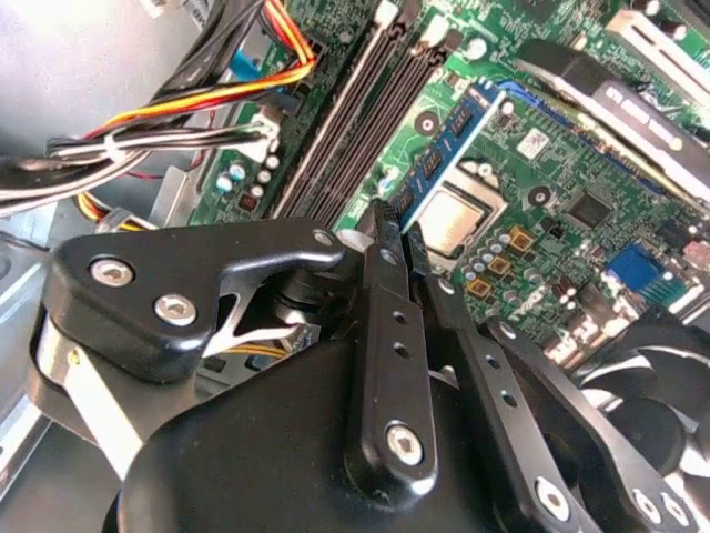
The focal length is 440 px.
Measure how much further back the green motherboard near (x=577, y=167) is relative to the surface at (x=526, y=28). Roughly is fine. -> About 4 cm.
So how far away from us is the surface at (x=579, y=366) in this picture? Roughly is fine. -> About 24 cm.
What's the depth to the surface at (x=531, y=214)? Roughly is fine. -> About 24 cm.
